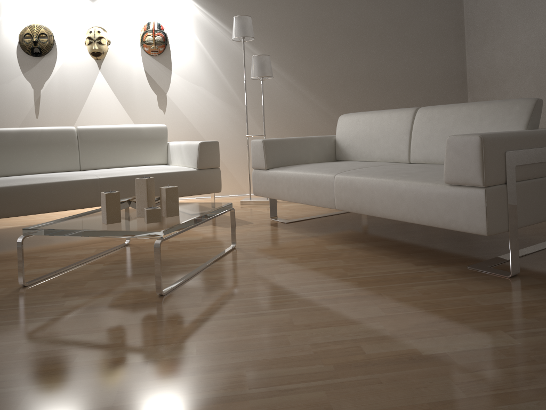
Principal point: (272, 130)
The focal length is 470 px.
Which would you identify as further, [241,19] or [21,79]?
[21,79]

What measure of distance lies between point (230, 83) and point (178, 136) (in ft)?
2.41

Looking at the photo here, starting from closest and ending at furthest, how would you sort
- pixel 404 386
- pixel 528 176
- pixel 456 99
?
pixel 404 386 → pixel 528 176 → pixel 456 99

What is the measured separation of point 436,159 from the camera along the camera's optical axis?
2679 millimetres

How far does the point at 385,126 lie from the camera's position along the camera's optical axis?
3.06 meters

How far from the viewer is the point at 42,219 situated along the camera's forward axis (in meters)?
3.78

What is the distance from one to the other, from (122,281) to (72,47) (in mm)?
3110

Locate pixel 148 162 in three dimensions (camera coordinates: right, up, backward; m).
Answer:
(-1.02, -0.26, -3.83)

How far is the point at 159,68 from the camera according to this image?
4.60 metres

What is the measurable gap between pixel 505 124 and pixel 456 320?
1.24 m

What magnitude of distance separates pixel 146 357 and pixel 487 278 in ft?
4.36

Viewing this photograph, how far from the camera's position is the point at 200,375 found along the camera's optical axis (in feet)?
3.99

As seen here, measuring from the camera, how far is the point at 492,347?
1294 mm

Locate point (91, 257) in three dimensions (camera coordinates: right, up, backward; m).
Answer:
(-0.95, -0.67, -2.45)

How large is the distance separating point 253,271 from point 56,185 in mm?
1516

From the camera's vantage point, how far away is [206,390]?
1.14 meters

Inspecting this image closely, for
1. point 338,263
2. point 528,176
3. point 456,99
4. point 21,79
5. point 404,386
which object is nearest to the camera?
point 404,386

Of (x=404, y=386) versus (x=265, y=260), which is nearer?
(x=404, y=386)

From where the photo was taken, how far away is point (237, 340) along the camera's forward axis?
141cm

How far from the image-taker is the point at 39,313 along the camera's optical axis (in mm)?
1708

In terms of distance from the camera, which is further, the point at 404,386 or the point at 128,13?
the point at 128,13

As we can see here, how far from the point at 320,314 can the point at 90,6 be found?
3.95m

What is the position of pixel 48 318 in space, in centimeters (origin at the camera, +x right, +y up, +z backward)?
(-79, -67, -165)
